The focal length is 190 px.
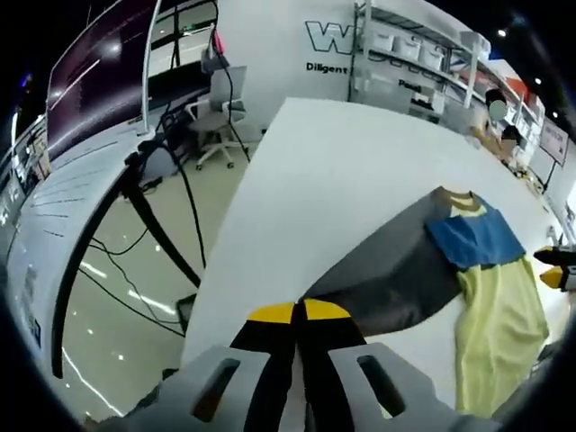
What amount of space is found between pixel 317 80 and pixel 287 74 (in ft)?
1.29

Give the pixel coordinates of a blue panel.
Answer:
[477, 238]

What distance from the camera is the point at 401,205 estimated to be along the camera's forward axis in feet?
0.88

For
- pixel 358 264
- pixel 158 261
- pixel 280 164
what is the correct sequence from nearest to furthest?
pixel 358 264 < pixel 280 164 < pixel 158 261

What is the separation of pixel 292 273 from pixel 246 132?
2668 millimetres

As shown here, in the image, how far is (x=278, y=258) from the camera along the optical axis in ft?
0.67

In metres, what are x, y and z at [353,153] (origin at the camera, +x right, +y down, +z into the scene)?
(0.131, -0.135, 0.386)

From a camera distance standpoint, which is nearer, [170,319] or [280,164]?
[280,164]

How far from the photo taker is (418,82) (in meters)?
1.78

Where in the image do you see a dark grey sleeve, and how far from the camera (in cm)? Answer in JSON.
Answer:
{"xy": [387, 269], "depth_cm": 18.3}

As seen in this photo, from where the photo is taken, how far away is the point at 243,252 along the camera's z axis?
0.684ft

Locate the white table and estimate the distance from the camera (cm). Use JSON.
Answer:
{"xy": [341, 172], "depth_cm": 32.8}

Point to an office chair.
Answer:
[220,118]

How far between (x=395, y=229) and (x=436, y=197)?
0.15m

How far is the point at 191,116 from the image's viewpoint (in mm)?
1585

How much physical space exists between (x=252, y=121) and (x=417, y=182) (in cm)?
257.3

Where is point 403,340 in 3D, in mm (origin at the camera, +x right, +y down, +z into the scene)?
(107, 121, 132)

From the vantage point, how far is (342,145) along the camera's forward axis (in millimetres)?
412

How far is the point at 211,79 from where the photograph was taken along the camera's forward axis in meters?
1.50

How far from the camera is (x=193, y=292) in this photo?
0.94 metres

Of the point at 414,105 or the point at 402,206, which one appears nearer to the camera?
the point at 402,206
